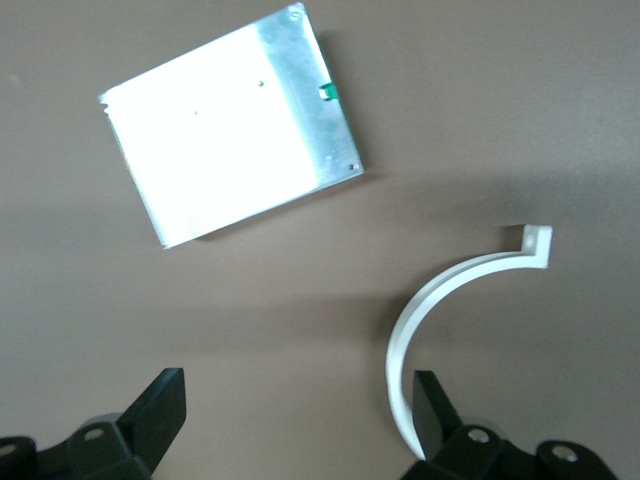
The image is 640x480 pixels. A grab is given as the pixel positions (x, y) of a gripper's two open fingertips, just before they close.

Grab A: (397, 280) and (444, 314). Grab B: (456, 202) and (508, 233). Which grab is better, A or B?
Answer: A

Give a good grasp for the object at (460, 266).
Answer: [[395, 292], [436, 316]]

